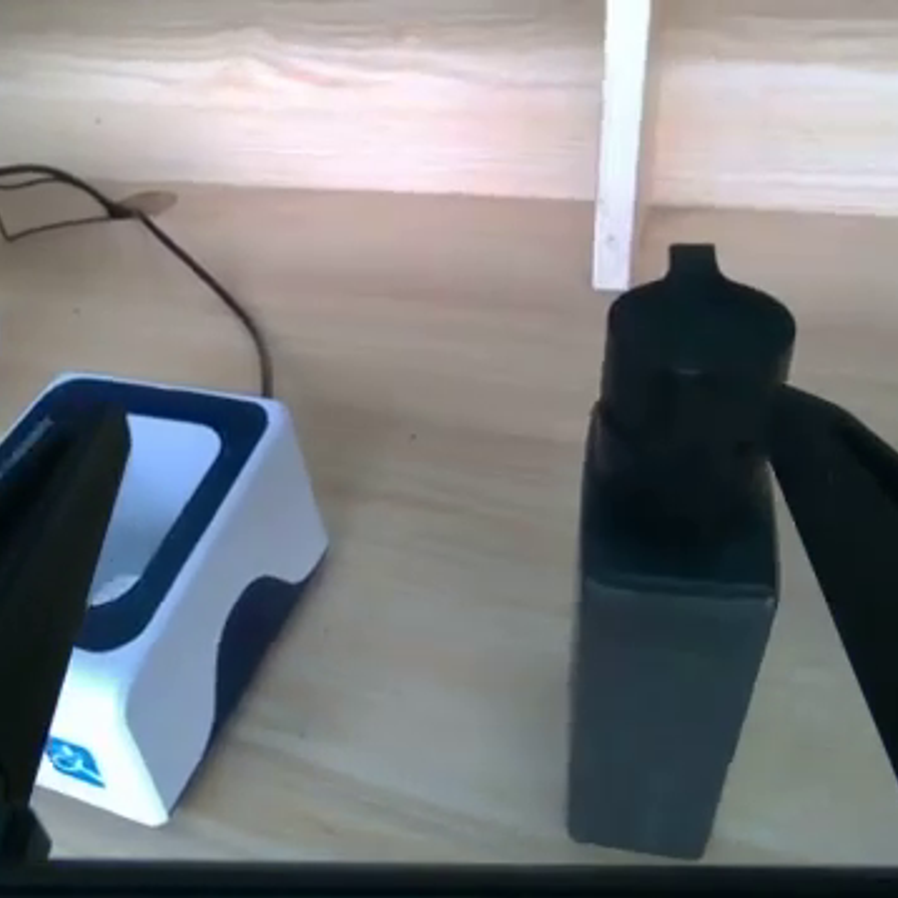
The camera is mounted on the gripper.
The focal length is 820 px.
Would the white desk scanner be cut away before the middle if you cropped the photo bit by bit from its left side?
yes
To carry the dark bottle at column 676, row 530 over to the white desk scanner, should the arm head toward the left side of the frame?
yes
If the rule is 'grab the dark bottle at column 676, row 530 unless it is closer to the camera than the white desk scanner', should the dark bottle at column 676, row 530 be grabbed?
no
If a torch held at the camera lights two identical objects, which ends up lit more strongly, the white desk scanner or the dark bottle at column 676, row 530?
the dark bottle
